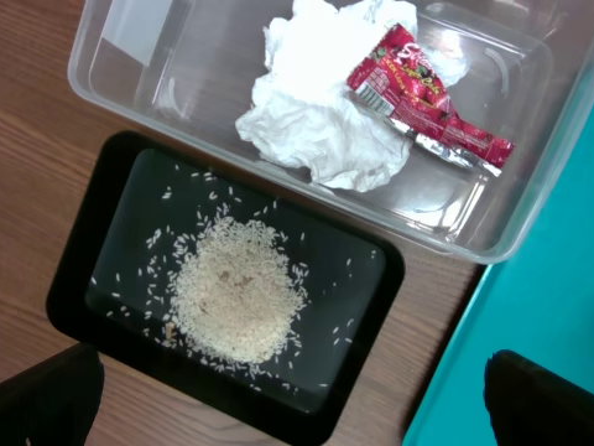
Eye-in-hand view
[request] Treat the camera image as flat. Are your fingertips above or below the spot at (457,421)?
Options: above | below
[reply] above
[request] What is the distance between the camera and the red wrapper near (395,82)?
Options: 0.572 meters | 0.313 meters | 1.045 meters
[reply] 0.313 meters
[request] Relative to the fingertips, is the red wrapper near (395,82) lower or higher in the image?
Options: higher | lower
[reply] higher
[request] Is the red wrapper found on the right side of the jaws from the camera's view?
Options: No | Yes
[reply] Yes
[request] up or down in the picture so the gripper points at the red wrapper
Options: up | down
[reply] up
